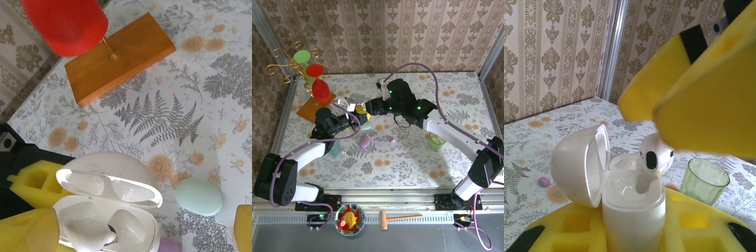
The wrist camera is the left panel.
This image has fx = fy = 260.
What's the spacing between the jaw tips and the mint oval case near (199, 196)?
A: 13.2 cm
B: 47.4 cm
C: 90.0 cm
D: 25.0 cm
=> D: 25.0 cm
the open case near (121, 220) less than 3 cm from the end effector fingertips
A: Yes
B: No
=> A: Yes
